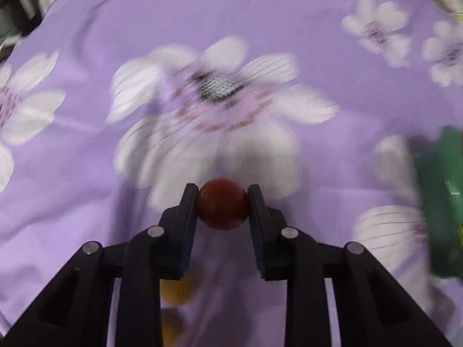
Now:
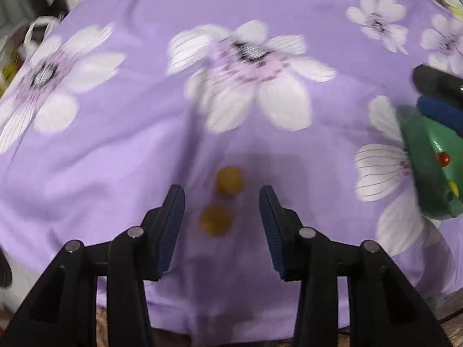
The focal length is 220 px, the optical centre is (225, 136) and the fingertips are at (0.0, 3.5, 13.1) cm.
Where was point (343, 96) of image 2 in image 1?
[342, 141]
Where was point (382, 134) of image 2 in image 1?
[391, 190]
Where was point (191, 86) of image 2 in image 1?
[127, 147]
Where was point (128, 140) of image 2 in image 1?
[57, 219]
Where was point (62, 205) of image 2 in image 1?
[5, 284]
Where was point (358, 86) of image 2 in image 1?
[361, 125]
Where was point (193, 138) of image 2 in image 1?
[131, 219]
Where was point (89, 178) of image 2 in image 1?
[25, 258]
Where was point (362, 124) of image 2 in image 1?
[367, 180]
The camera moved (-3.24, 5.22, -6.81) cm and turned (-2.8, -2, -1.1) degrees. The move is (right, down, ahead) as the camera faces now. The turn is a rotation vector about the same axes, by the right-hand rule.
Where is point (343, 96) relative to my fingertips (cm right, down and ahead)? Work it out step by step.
In image 1: (342, 141)
Lens distortion: too large to triangulate
Depth by eye ~ 26.6 cm
Right of the camera ~ 16.1 cm
Down from the camera ~ -5.5 cm
Offset = (right, down, depth) - fingertips = (16.1, -5.5, 26.6) - (0.0, 3.5, 13.1) = (16.1, -9.0, 13.5) cm
Between the fingers? no
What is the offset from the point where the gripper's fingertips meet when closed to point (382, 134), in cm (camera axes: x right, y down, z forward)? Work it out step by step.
In image 1: (391, 190)
Lens distortion: too large to triangulate
Depth by eye ~ 23.4 cm
Right of the camera ~ 20.5 cm
Down from the camera ~ -0.3 cm
Offset = (right, down, depth) - fingertips = (20.5, -0.3, 23.4) - (0.0, 3.5, 13.1) = (20.5, -3.8, 10.3) cm
Between the fingers? no
